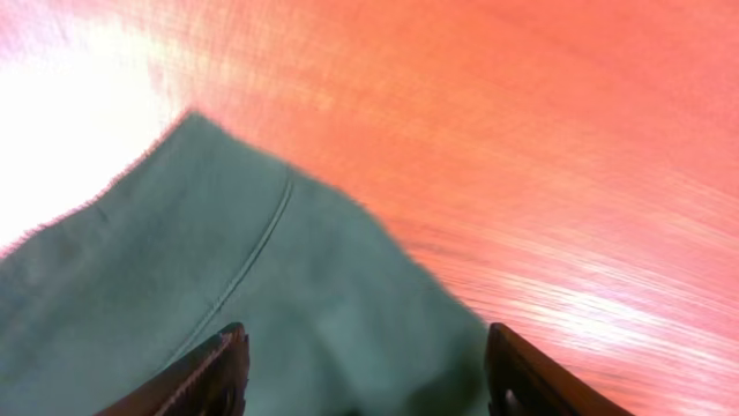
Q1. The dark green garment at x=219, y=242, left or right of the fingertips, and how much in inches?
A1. 2.4 inches to the left, more or less.

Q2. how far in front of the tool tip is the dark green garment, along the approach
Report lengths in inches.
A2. Approximately 2.3 inches.

